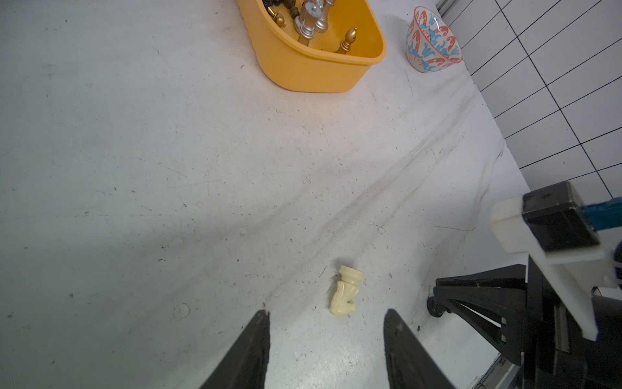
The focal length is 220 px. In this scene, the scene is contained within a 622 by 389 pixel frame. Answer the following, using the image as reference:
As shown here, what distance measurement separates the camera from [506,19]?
0.533 metres

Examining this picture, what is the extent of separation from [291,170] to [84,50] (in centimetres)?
19.1

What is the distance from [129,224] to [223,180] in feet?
0.234

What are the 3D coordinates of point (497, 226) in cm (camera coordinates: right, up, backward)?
(12.6, -2.1, -15.8)

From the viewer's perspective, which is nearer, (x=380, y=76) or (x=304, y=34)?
(x=304, y=34)

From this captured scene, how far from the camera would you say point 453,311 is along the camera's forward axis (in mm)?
223

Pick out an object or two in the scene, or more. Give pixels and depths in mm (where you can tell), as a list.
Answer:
- yellow storage box [313, 70]: 235 mm
- red-and-blue patterned bowl [432, 41]

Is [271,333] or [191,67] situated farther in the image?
[191,67]

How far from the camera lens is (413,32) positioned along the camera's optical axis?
0.383 m

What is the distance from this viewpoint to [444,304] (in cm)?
22.7

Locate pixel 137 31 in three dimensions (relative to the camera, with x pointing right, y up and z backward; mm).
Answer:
(-171, 142, -203)

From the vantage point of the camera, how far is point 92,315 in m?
0.135

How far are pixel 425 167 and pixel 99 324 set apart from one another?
37.7 centimetres

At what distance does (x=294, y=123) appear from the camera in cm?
25.1

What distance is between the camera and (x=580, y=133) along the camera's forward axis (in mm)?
463

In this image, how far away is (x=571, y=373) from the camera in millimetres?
139

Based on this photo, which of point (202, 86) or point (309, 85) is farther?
point (309, 85)

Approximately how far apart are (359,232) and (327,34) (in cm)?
27.9
